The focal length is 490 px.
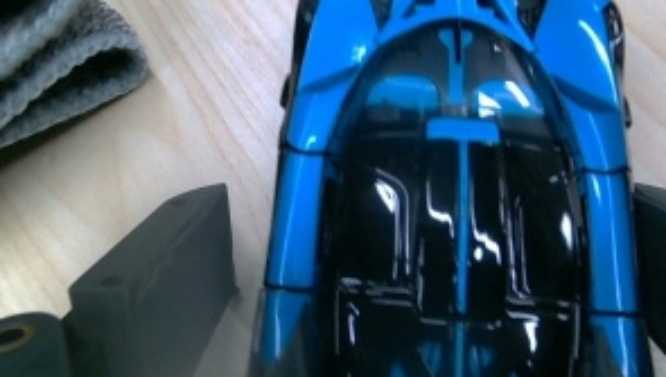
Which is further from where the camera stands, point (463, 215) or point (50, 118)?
point (50, 118)

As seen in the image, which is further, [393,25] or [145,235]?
[393,25]

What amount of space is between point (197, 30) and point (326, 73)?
0.055m

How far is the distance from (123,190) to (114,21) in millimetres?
40

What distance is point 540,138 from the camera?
7.1 cm

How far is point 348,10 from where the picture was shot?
97 mm

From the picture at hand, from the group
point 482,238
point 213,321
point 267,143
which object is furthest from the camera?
point 267,143

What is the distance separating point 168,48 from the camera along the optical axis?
13.2 cm

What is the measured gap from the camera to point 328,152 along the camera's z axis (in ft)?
0.281

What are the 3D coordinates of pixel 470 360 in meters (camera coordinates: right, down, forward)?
(0.017, 0.021, 0.059)

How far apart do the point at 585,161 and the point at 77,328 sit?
0.076 metres

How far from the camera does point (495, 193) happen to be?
0.211ft

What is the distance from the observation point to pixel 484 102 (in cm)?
8.9

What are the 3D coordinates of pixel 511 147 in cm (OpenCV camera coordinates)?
(2.5, -0.6, 6.7)

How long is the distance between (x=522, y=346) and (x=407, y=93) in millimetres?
51

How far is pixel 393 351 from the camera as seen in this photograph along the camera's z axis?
0.062 metres

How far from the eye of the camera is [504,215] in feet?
0.208

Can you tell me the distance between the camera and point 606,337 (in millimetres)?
63

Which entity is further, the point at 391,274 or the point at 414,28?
the point at 414,28

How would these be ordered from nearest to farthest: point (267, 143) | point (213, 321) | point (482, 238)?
point (482, 238) < point (213, 321) < point (267, 143)

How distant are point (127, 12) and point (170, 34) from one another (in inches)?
0.61

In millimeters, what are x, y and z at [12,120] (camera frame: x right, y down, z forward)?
(-71, -15, 115)
